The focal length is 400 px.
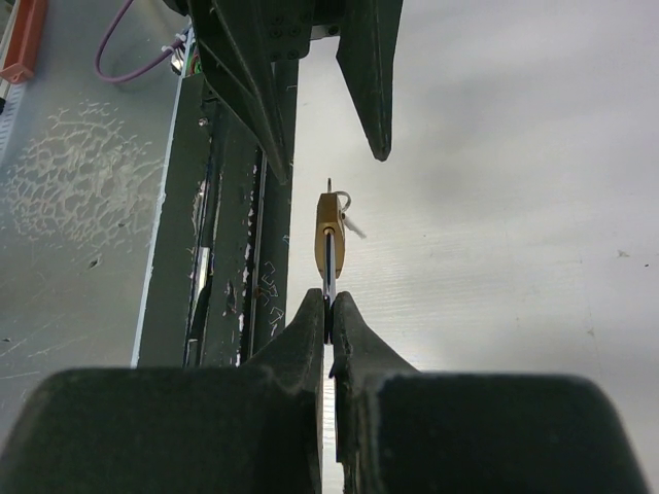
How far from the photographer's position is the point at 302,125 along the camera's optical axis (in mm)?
428

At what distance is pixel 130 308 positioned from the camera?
431mm

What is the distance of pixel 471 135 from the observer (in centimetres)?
35.3

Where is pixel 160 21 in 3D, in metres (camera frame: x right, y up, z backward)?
(-0.254, 0.338, -0.584)

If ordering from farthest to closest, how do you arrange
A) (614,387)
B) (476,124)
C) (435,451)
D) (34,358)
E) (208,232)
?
(34,358) → (208,232) → (476,124) → (614,387) → (435,451)

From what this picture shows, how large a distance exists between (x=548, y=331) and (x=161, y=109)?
50.2 cm

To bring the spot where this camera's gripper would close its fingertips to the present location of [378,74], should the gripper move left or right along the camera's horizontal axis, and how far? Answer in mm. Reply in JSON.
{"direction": "right", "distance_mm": 21}

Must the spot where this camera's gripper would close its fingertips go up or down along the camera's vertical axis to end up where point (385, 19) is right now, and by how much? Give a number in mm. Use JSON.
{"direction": "up", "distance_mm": 122}

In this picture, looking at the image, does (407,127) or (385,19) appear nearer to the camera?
(385,19)

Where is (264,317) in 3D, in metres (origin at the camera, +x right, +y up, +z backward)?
(-0.067, -0.064, -0.391)

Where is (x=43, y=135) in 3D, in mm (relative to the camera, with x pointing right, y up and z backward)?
(-436, 176, -601)

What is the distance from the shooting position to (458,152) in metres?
0.35

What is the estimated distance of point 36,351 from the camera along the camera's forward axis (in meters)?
0.46

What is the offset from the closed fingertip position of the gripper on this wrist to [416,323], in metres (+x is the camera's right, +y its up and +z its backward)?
(0.067, -0.039, -0.172)

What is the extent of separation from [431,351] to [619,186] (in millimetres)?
187

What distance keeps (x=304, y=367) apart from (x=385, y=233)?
0.926 feet

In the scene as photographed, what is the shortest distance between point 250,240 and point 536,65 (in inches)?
12.14

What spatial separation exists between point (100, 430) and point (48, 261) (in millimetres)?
583

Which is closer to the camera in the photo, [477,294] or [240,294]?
[477,294]

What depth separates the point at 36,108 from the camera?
63.2cm

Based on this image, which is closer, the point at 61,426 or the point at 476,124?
the point at 61,426

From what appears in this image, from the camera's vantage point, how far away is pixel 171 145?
48.6cm

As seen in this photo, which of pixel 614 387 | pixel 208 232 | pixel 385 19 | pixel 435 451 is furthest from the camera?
pixel 208 232

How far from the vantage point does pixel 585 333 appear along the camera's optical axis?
0.28 metres

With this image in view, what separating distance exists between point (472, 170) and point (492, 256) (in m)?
0.08

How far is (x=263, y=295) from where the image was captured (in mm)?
399

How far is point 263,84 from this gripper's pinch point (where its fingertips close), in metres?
0.10
